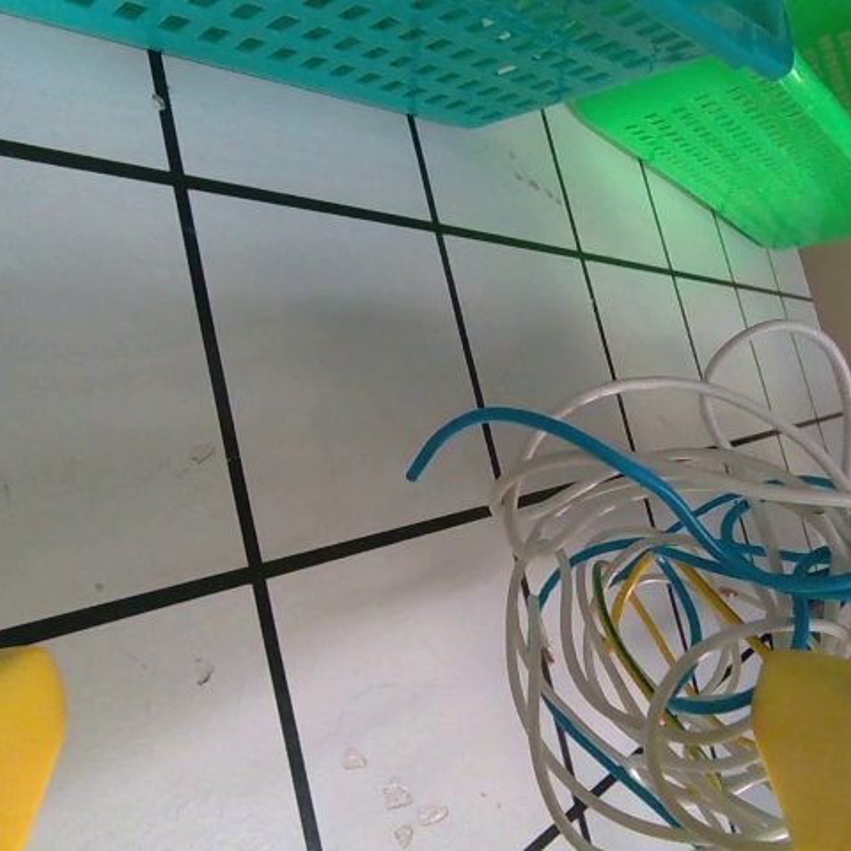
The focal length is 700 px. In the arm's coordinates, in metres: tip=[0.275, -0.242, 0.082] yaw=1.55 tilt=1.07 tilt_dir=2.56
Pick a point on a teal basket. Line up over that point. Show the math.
Teal basket: pixel (472, 62)
Where the gripper would land: (153, 688)
Gap right in the picture ≈ 0.048 m
Gap up in the picture ≈ 0.170 m
Picture right, in the arm's axes = (cos(yaw), sin(yaw)) = (cos(1.55), sin(1.55)) = (0.021, 1.000)
Picture up, in the arm's axes = (-sin(yaw), cos(yaw)) = (-1.000, 0.021)
Move = gap right × picture right + gap up × picture up = 0.048 × (0.021, 1.000) + 0.170 × (-1.000, 0.021) = (-0.169, 0.052) m
New position = tip + move = (0.275, -0.242) + (-0.169, 0.052) = (0.106, -0.190) m
Length of the move = √((-0.169)² + 0.052²) = 0.177 m
Lined up before the move (within 0.02 m)? 0.177 ≥ 0.02, so no
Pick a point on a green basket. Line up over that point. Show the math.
Green basket: pixel (802, 158)
Where the gripper would land: (153, 688)
Gap right in the picture ≈ 0.280 m
Gap up in the picture ≈ 0.262 m
Picture right, in the arm's axes = (cos(yaw), sin(yaw)) = (cos(1.55), sin(1.55)) = (0.021, 1.000)
Picture up, in the arm's axes = (-sin(yaw), cos(yaw)) = (-1.000, 0.021)
Move = gap right × picture right + gap up × picture up = 0.280 × (0.021, 1.000) + 0.262 × (-1.000, 0.021) = (-0.256, 0.286) m
New position = tip + move = (0.275, -0.242) + (-0.256, 0.286) = (0.019, 0.044) m
Length of the move = √((-0.256)² + 0.286²) = 0.384 m
Lined up before the move (within 0.02 m)? 0.384 ≥ 0.02, so no
